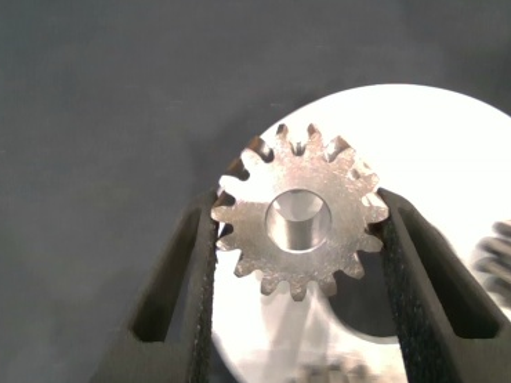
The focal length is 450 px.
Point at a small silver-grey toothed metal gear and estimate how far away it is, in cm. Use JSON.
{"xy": [289, 198], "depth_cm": 11.1}
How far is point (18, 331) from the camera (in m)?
0.183
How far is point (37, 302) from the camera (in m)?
0.180
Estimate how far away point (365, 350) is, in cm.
16.6
